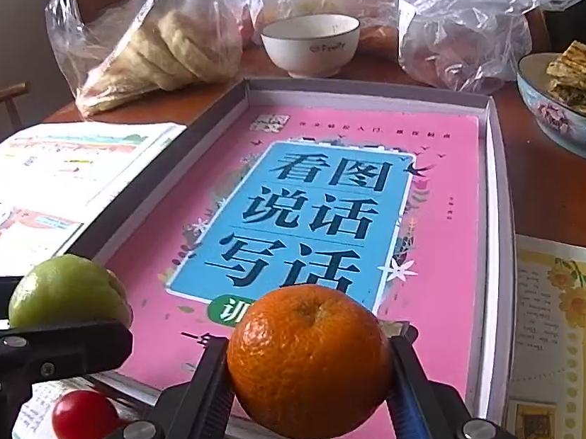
Edge to edge, the orange at (310, 355) spans 4 centimeters.
Relative to the camera, the orange at (310, 355) sits at a depth of 10 centimeters.
